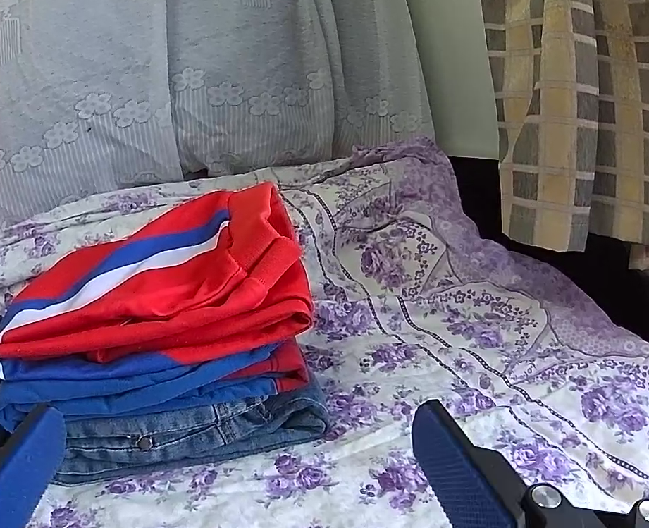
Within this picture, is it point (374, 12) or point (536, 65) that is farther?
point (374, 12)

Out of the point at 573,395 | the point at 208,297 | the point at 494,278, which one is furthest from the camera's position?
the point at 494,278

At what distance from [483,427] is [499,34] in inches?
16.95

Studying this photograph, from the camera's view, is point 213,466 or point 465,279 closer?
point 213,466

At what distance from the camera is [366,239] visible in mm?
585

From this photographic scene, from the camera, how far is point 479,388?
13.81 inches

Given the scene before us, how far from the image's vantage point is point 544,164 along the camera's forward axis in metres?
0.406

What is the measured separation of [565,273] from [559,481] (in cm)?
33.4

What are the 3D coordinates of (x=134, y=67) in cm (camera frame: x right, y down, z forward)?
(-25.5, -28.4, 52.7)

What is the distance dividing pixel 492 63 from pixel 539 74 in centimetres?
8.2

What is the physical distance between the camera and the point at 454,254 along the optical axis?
534 mm

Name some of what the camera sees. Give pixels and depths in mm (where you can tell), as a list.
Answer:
- checked curtain [612,50]
- red garment [168,283]: 267 mm
- jeans [196,438]: 271 mm

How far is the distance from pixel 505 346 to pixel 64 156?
0.605m

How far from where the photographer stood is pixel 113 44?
50.9 cm

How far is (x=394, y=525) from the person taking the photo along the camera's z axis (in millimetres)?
221

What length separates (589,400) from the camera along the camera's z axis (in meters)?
0.313

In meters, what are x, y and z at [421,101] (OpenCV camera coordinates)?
(0.182, -0.289, 0.735)

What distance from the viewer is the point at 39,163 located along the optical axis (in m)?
0.509
